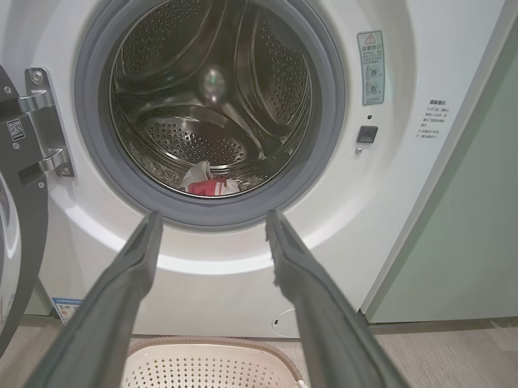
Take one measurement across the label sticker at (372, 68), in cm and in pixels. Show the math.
Physical span ≈ 8.2 cm
Endpoints: (369, 31), (375, 103)
Span in pixels = √((375 - 369)² + (103 - 31)²) = 72 px
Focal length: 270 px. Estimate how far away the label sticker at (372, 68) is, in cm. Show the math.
Depth = focal length × physical span / span in pixels = 270 × 8.2 / 72 = 30.8 cm
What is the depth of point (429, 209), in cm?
40.2
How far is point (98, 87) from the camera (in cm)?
31.7
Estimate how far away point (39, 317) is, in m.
0.625
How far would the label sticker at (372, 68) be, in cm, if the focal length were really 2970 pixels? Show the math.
Depth = focal length × physical span / span in pixels = 2970 × 8.2 / 72 = 338.2 cm
